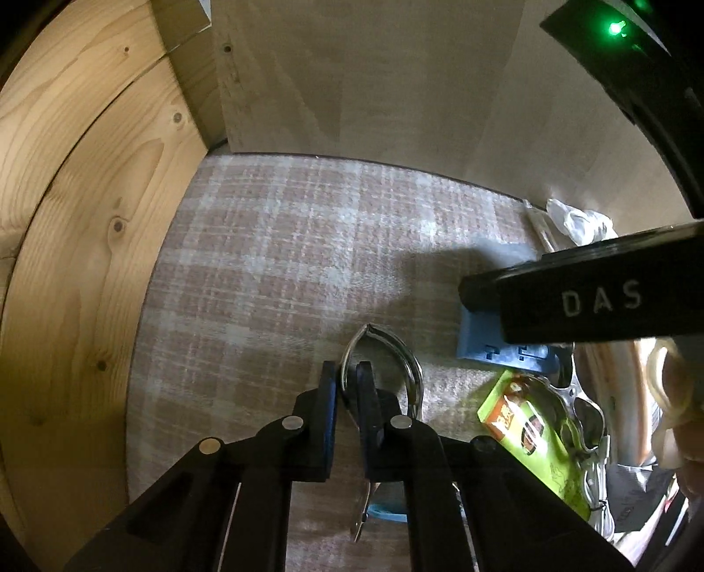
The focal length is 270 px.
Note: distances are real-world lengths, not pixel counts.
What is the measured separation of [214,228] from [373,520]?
0.190 meters

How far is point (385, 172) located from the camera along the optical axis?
170 mm

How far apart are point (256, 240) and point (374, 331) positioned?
0.085 meters

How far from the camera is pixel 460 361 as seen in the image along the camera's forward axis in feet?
0.421

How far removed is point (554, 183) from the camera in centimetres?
14.9

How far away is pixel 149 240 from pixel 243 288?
7.1 cm

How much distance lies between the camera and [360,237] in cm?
15.3

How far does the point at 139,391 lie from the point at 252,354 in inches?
3.13

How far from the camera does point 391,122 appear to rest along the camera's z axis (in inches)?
5.65

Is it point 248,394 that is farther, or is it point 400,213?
point 400,213

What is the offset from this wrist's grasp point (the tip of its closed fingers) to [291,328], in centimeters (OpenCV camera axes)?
(-2.8, -1.9, 0.4)

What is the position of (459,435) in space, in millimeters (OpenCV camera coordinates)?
(57, 70, 116)

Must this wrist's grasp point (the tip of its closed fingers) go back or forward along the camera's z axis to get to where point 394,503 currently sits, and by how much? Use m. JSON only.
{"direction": "back", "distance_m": 0.027}

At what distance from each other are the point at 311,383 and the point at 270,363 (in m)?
0.023

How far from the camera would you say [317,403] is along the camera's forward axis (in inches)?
3.67

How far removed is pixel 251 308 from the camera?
13.7 centimetres

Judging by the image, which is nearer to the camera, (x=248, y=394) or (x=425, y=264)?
(x=248, y=394)

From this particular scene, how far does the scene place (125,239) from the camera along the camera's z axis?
11.1cm

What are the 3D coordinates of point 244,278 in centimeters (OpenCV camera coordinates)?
(-5.7, -1.0, 14.2)

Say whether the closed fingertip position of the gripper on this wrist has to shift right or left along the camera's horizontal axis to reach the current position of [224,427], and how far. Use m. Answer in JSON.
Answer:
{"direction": "left", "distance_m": 0.062}

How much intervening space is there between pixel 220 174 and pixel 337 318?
5.27 inches

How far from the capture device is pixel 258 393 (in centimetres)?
12.2

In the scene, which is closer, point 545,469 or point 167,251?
point 545,469

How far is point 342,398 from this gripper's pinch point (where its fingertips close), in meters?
0.017

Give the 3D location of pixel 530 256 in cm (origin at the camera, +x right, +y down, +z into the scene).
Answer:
(12.2, -2.7, 15.0)
